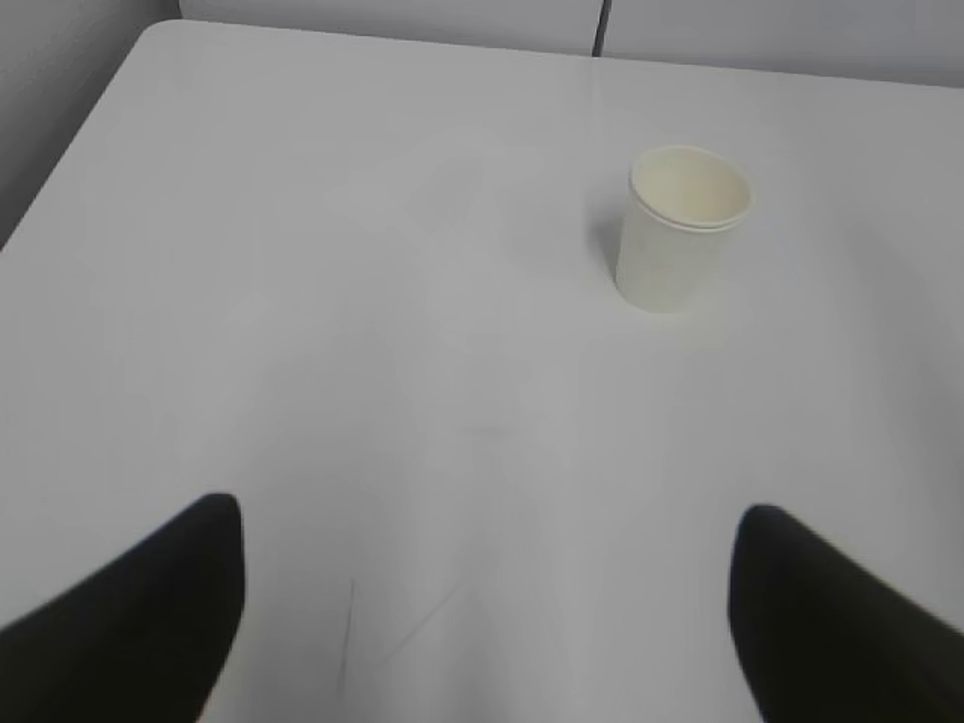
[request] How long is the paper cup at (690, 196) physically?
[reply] 10.2 cm.
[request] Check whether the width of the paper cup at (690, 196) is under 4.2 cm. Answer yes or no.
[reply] No.
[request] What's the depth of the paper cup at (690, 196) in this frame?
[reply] 47.3 cm.
